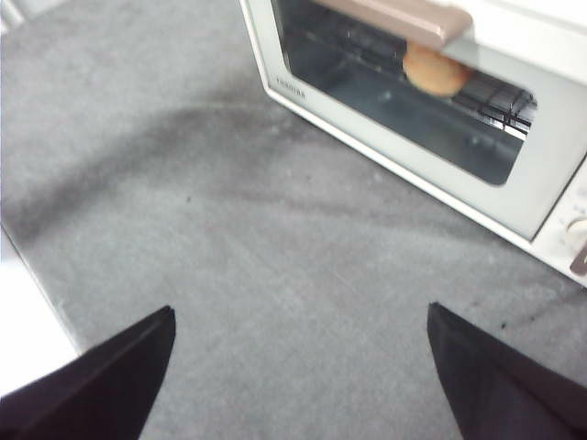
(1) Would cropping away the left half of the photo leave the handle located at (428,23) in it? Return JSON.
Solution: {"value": "yes"}
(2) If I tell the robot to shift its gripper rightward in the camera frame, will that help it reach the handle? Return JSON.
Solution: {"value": "yes"}
